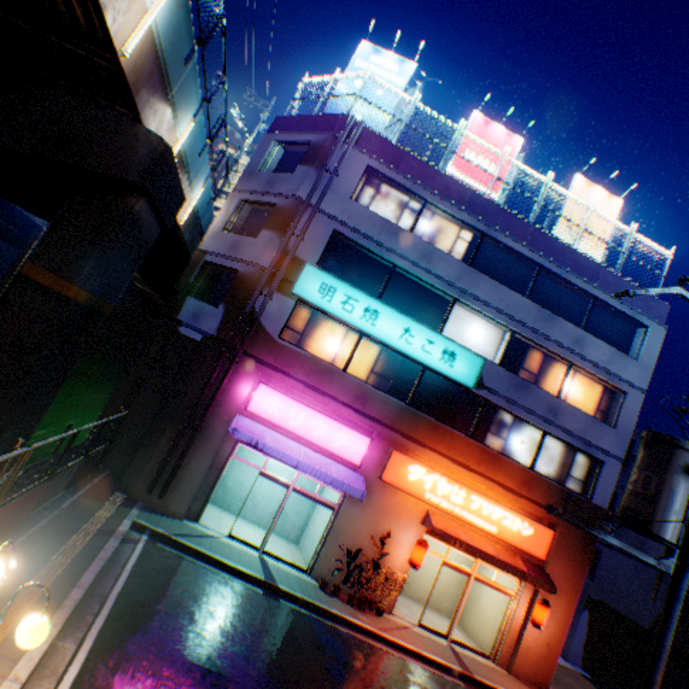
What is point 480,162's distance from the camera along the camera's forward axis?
67.6 feet

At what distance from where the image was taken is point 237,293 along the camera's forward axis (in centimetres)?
1604

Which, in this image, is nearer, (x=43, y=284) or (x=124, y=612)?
(x=124, y=612)

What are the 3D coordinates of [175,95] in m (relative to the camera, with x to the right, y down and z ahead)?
(-4.50, -6.60, 11.34)

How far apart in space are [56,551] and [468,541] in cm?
1285

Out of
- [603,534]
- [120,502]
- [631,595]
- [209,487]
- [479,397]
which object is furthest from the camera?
[631,595]

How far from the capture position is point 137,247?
40.8 ft

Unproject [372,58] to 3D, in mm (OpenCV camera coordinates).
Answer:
(1237, -12713, 19412)

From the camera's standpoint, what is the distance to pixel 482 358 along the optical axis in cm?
1788

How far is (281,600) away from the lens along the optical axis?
1371 cm

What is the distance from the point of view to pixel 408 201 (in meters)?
18.3

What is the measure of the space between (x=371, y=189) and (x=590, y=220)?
11158mm

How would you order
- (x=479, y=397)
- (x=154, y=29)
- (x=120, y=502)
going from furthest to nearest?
(x=479, y=397) → (x=120, y=502) → (x=154, y=29)

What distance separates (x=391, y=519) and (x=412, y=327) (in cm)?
697

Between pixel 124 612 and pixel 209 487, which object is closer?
pixel 124 612

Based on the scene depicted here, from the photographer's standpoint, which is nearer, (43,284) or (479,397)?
(43,284)

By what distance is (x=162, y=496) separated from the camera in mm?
14582

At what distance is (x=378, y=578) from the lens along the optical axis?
16774 millimetres

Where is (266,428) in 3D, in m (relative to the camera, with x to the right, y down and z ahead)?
(-2.78, 2.88, 16.01)

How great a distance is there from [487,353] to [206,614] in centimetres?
1333

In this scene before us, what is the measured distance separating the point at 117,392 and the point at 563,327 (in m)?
17.8

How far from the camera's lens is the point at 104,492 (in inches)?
545

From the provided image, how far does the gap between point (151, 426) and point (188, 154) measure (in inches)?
374
